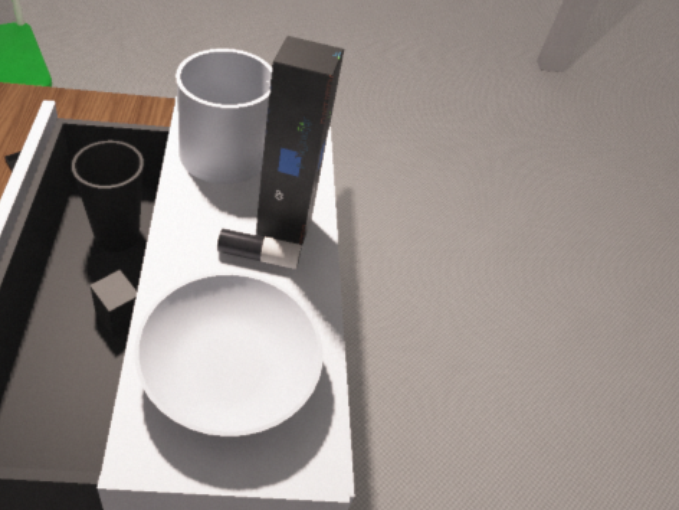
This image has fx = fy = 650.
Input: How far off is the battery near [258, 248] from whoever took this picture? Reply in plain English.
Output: The battery near [258, 248] sits about 0.541 metres away.
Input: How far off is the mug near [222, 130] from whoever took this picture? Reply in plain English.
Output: The mug near [222, 130] sits about 0.559 metres away.
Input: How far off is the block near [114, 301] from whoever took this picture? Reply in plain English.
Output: The block near [114, 301] sits about 0.595 metres away.
